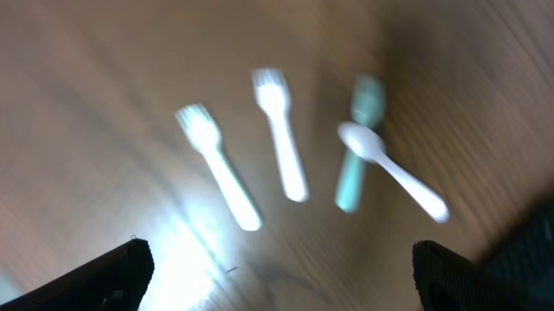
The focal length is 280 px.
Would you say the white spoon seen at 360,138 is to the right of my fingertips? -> yes
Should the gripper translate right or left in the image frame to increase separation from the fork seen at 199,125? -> right
